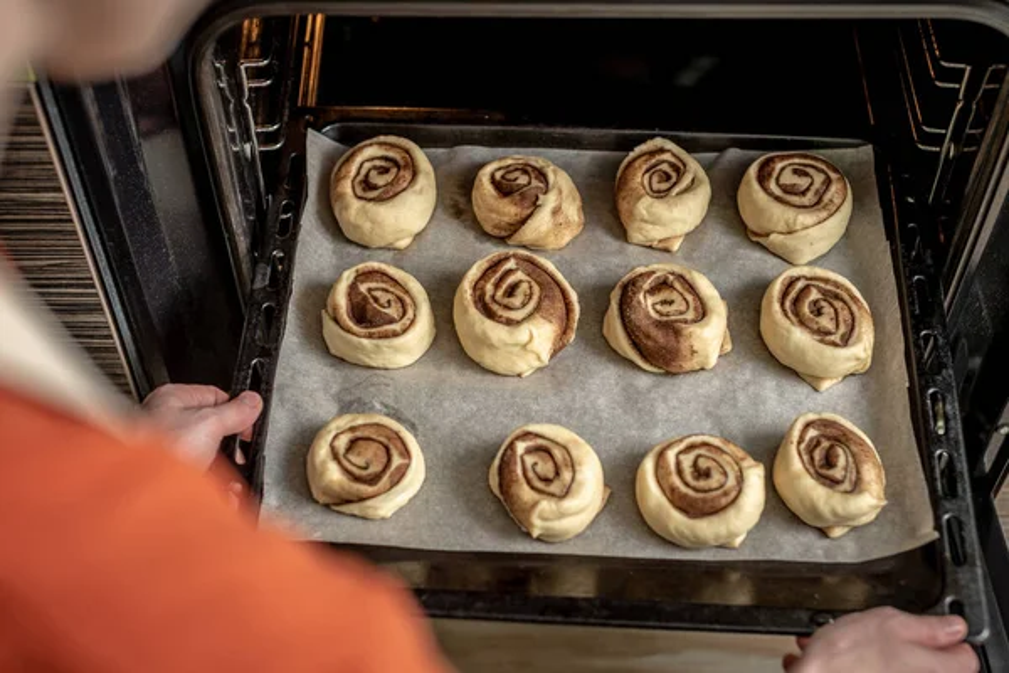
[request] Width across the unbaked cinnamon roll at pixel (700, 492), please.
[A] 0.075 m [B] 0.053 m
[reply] [A]
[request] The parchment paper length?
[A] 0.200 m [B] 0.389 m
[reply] [B]
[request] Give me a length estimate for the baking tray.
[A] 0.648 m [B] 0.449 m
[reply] [B]
